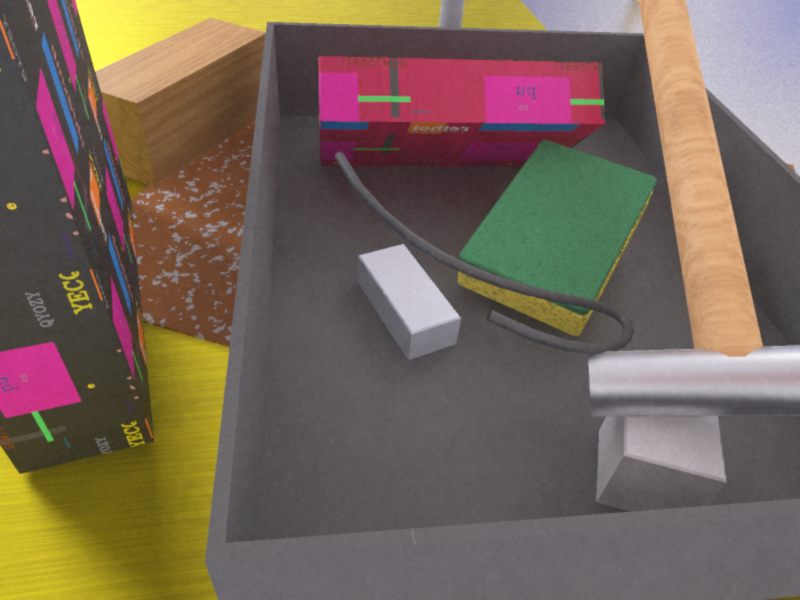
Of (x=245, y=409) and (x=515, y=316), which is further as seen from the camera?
(x=515, y=316)

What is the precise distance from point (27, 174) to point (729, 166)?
15.25 inches

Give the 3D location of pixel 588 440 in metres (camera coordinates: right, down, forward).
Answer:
(0.089, 0.067, 0.291)

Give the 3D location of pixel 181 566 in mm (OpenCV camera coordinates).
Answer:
(-86, 104, 240)

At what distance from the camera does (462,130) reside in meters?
0.38

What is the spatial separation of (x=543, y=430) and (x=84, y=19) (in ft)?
2.04

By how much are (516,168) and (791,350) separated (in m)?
0.27

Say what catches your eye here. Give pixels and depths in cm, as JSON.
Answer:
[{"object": "box", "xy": [453, 109], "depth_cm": 36.5}]

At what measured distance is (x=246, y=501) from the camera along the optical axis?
0.22 metres

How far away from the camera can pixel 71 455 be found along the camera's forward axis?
264 mm

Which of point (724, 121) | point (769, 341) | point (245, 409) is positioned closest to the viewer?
point (245, 409)

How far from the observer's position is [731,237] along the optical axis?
0.867 ft

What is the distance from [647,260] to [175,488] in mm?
306

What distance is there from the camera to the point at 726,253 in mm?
259

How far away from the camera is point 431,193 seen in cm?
43.2

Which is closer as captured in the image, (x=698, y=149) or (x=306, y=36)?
(x=698, y=149)

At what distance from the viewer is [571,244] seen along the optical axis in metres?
0.34

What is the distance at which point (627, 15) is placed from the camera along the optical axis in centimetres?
300.4
